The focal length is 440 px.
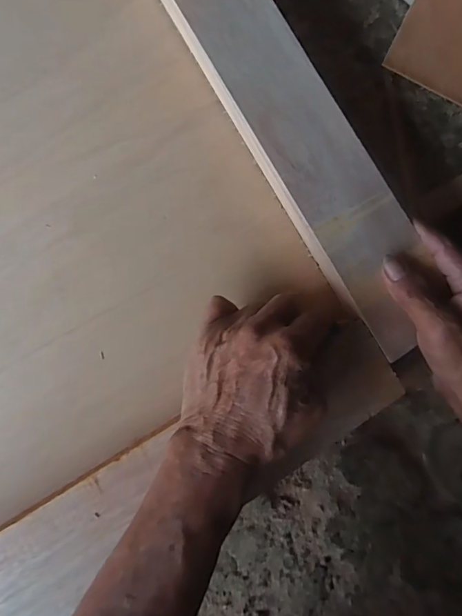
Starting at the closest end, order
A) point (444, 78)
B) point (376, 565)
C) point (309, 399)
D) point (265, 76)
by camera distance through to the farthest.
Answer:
point (309, 399)
point (265, 76)
point (444, 78)
point (376, 565)

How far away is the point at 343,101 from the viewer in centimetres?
42.4

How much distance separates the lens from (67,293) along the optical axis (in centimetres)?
37.6

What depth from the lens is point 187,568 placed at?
0.907 ft

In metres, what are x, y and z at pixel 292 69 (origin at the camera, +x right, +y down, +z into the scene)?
(0.052, -0.205, 0.342)

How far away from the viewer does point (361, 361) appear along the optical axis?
0.357 metres

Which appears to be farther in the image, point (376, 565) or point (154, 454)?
point (376, 565)

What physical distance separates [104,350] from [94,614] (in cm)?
17.0

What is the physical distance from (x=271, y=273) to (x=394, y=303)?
10.4cm

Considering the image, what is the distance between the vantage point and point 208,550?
284 millimetres

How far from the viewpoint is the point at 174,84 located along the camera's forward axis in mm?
374

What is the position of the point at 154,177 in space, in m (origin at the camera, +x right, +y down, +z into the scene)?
(-0.067, -0.119, 0.377)

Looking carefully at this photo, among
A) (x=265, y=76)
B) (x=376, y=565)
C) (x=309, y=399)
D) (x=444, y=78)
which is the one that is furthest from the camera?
(x=376, y=565)

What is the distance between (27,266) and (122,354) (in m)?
0.109

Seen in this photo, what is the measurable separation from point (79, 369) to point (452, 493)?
0.374 meters

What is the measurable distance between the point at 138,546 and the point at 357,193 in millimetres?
289

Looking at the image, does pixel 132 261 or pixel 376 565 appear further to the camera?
pixel 376 565

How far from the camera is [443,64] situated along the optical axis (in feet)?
1.322

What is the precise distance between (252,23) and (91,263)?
0.248 meters

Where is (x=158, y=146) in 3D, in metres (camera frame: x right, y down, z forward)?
(-0.065, -0.148, 0.377)

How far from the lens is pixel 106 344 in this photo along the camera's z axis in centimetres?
37.7

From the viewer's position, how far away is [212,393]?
314 millimetres
